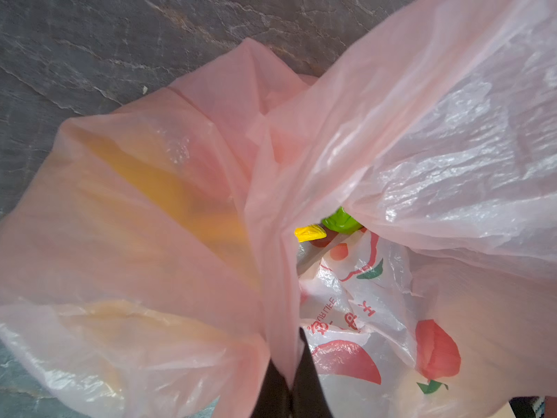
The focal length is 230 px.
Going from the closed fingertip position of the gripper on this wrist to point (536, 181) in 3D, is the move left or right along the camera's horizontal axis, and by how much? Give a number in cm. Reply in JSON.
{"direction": "right", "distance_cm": 8.6}

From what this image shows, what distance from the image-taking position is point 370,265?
19.4 centimetres

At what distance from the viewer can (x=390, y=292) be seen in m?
0.192

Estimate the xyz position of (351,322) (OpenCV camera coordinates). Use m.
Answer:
(0.062, 0.090, 0.196)

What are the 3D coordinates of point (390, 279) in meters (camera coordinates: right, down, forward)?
(0.094, 0.055, 0.193)

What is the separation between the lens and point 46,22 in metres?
0.173

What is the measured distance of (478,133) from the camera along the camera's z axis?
7.7 centimetres

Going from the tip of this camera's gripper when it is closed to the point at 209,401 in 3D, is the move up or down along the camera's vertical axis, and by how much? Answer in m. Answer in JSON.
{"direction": "down", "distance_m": 0.087}

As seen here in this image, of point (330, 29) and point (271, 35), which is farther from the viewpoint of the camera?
point (330, 29)

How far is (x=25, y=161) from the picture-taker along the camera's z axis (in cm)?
17.0

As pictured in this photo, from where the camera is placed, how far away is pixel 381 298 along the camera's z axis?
0.192 m

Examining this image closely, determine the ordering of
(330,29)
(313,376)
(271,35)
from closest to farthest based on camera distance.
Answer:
(313,376)
(271,35)
(330,29)

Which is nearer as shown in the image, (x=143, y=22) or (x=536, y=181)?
(x=536, y=181)

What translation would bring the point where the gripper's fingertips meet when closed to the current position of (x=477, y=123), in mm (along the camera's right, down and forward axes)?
(63, -77, -19)

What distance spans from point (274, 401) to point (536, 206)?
10.8 cm

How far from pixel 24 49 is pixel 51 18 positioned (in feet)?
0.091

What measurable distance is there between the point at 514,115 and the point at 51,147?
0.850 ft

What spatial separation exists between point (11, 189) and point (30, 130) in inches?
1.57

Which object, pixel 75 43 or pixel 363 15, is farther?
pixel 363 15

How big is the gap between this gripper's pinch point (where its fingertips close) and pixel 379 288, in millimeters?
128

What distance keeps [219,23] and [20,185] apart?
0.194m

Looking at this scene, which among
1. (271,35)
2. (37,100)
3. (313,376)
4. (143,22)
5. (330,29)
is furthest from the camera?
(330,29)

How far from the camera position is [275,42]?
23.7 centimetres

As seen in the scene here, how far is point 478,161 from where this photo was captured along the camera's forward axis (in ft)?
0.270

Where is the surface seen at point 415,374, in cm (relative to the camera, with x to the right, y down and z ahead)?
(10.5, 11.7, 17.3)

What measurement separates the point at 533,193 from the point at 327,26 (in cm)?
26.4

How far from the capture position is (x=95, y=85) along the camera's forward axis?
184 millimetres
